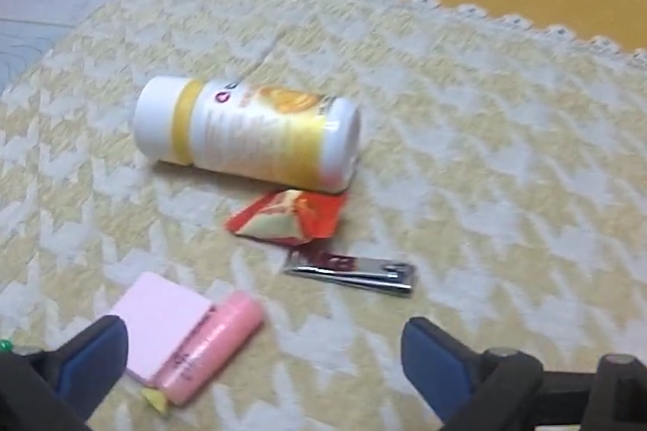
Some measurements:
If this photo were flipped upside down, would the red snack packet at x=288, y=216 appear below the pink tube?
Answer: yes
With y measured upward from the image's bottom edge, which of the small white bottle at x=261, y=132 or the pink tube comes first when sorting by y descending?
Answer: the small white bottle
